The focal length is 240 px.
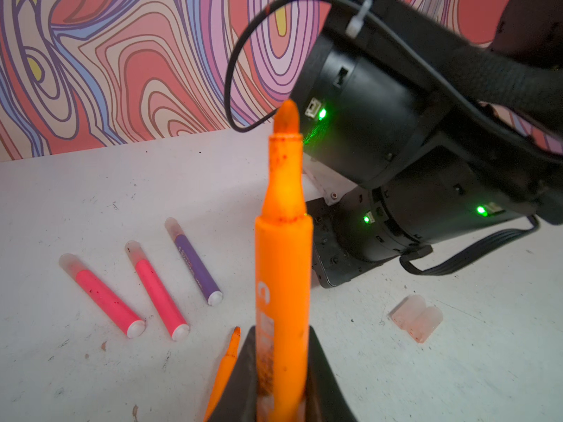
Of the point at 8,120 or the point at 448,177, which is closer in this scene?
the point at 448,177

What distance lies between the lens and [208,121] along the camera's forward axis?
0.577m

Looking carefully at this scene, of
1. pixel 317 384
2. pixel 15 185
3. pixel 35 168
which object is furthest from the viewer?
pixel 35 168

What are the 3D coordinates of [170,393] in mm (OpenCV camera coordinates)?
(-86, 132, 185)

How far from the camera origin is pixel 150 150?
470mm

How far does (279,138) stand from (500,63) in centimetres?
8.8

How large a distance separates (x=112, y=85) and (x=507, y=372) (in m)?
0.691

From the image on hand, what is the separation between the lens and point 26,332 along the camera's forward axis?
0.212 m

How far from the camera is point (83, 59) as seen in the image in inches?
16.74

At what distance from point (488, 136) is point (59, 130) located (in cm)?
64.8

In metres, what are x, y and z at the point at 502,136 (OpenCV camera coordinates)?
(0.092, -0.029, 0.099)

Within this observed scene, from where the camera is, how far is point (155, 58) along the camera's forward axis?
18.55 inches

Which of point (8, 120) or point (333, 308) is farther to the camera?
point (8, 120)

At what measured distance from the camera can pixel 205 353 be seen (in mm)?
206

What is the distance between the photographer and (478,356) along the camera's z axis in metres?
0.216

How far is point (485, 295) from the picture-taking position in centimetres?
26.3

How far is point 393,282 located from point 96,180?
463mm
